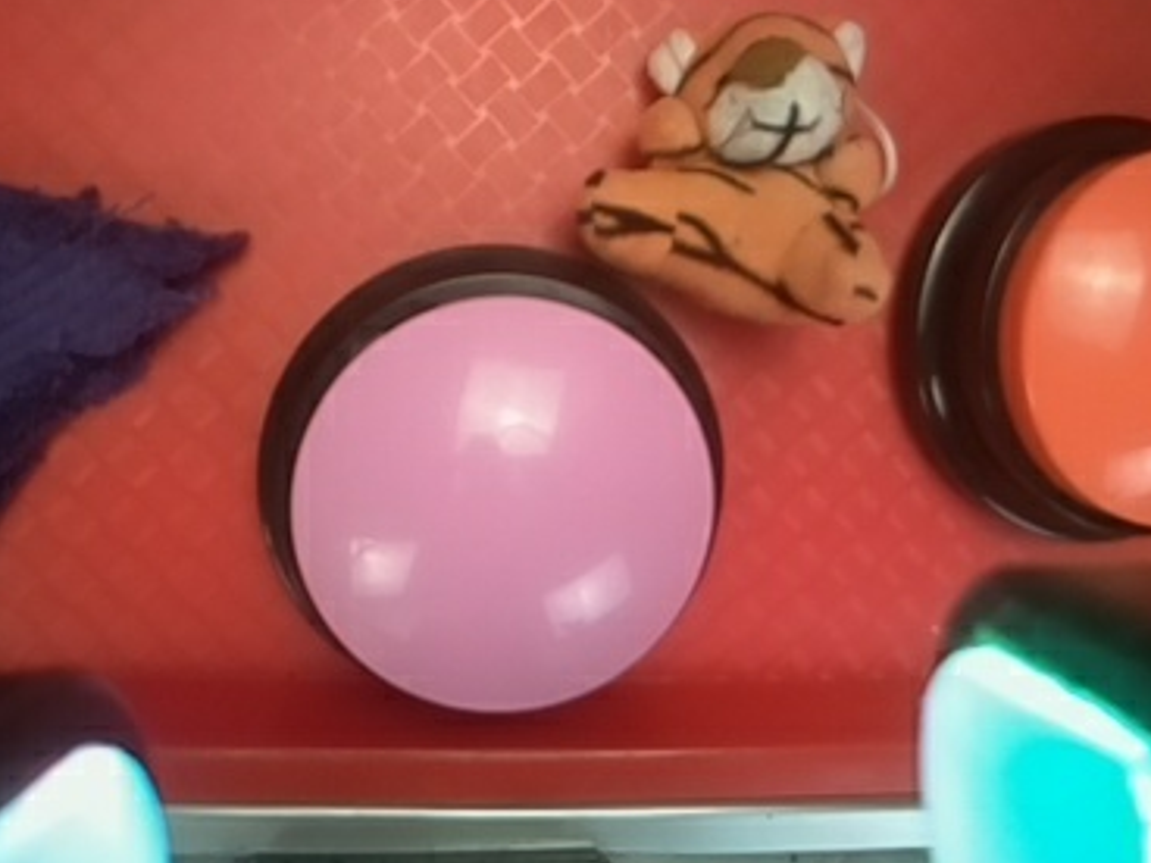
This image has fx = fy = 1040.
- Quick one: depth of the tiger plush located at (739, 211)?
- It's 17.7 centimetres away.
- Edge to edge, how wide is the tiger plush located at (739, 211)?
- Best guess: 5.3 centimetres.
